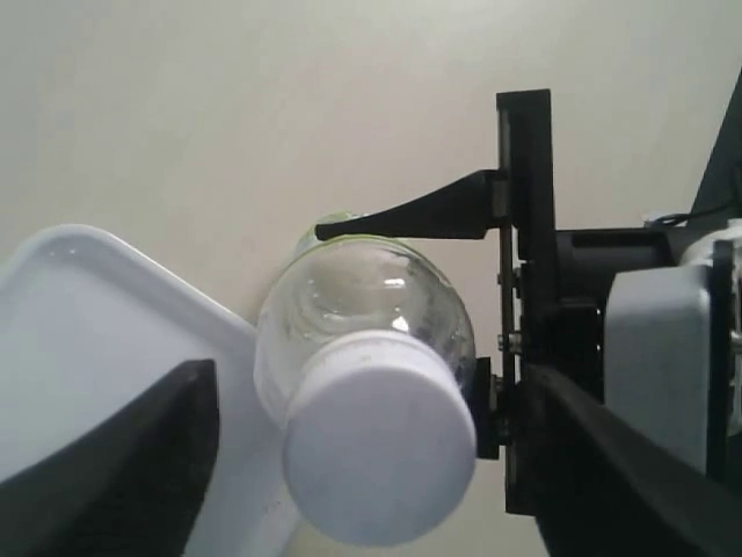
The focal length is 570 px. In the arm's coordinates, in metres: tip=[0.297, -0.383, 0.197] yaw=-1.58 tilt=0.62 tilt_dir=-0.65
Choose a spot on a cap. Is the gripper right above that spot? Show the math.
Cap: at (380, 439)
Where the gripper would land: (376, 405)
Error right in the picture: about -0.005 m
Error up in the picture: about -0.004 m
Picture right, in the arm's axes = (cos(yaw), sin(yaw)) = (cos(-1.58), sin(-1.58)) = (-0.009, -1.000)
Picture up, in the arm's axes = (-sin(yaw), cos(yaw)) = (1.000, -0.009)
Move = error right * picture right + error up * picture up = -0.005 * (-0.009, -1.000) + (-0.004) * (1.000, -0.009) = (-0.004, 0.005) m
Goal = tip + move = (0.297, -0.383) + (-0.004, 0.005) = (0.293, -0.378) m
Distance to move = sqrt((-0.004)^2 + 0.005^2) = 0.006 m
Lined up (within 0.02 m)? 0.006 < 0.02, so yes
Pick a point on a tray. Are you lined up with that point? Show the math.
Tray: at (82, 315)
Where the gripper would land: (376, 405)
Error right in the picture: about -0.068 m
Error up in the picture: about 0.020 m
Picture right, in the arm's axes = (cos(yaw), sin(yaw)) = (cos(-1.58), sin(-1.58)) = (-0.009, -1.000)
Picture up, in the arm's axes = (-sin(yaw), cos(yaw)) = (1.000, -0.009)
Move = error right * picture right + error up * picture up = -0.068 * (-0.009, -1.000) + 0.020 * (1.000, -0.009) = (0.021, 0.068) m
Goal = tip + move = (0.297, -0.383) + (0.021, 0.068) = (0.318, -0.315) m
Distance to move = sqrt(0.021^2 + 0.068^2) = 0.071 m
Lined up (within 0.02 m)? 0.071 >= 0.02, so no
